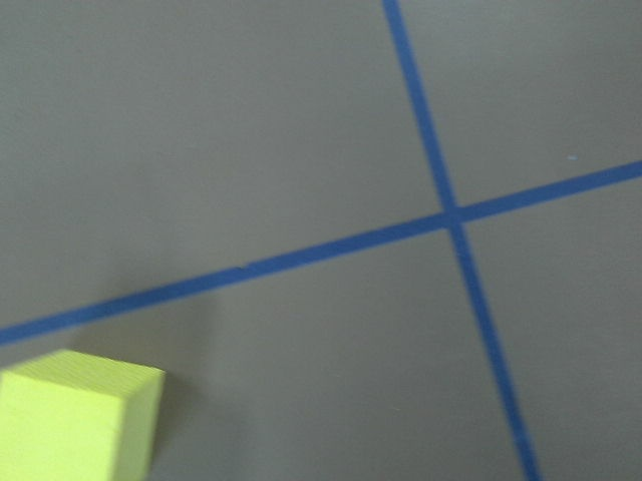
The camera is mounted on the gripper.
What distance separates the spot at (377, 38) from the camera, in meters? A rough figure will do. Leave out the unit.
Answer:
0.29
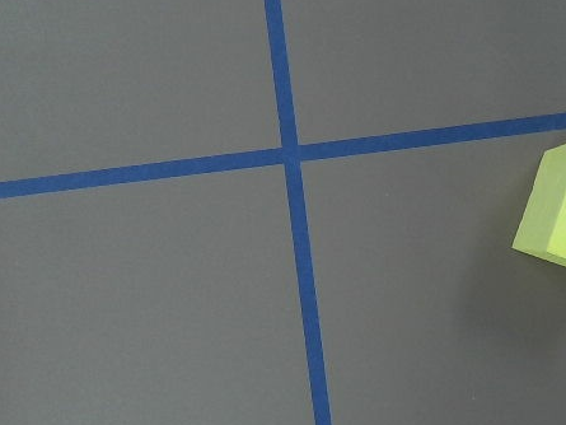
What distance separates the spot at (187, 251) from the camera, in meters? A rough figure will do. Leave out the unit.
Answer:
0.37
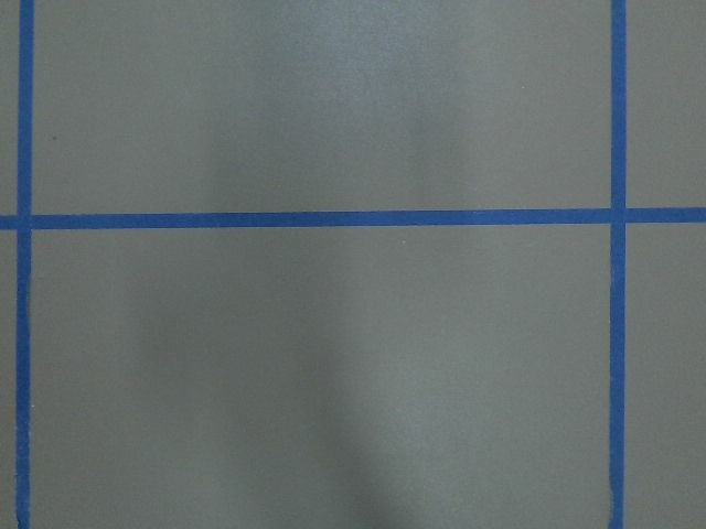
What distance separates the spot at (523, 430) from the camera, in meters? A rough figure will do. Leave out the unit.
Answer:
0.34
